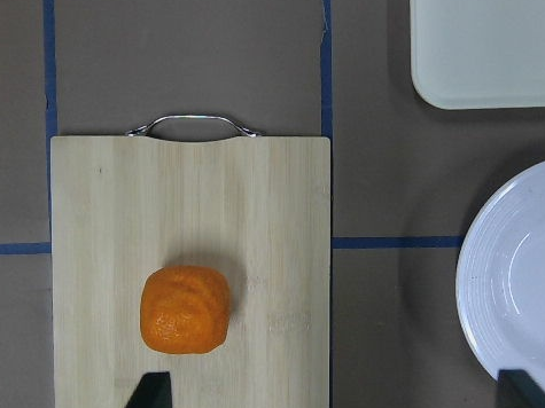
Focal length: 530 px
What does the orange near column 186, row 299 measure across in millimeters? Roughly 67 mm.
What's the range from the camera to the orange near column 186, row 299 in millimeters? 403 mm.
